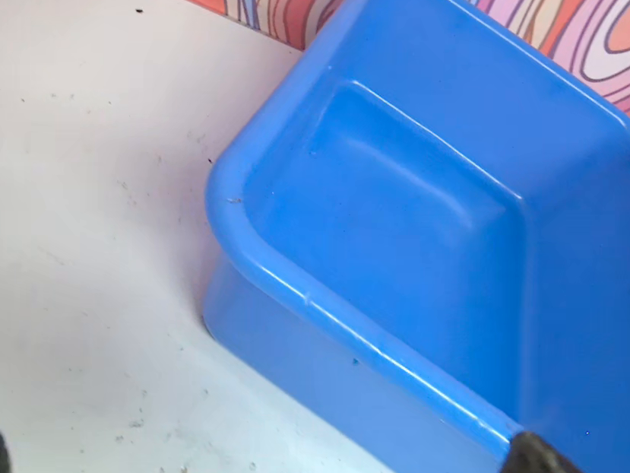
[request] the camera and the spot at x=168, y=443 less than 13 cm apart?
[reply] No
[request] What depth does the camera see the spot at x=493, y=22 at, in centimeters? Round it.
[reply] 49 cm
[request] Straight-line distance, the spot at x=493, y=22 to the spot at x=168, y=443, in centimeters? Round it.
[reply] 44 cm
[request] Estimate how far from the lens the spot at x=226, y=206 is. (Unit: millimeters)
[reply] 215 mm
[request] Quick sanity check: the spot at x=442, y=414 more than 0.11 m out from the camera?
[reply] Yes
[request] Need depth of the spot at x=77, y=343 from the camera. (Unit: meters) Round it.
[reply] 0.28 m
